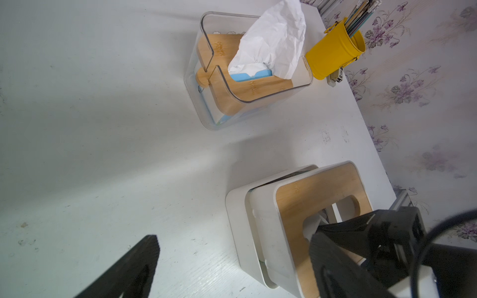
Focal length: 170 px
**Question:** Tell me the sideways offset of the tissue paper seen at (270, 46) relative to the end effector. [cm]
**Answer:** right 5.7

**Question:** Which one, up or down in the camera frame, makes the tool point straight at the tissue paper?
**Answer:** up

**Question:** From the fingertips, how far forward (along the gripper axis) is the tissue paper (cm)? Just the number.
**Answer:** 24.5

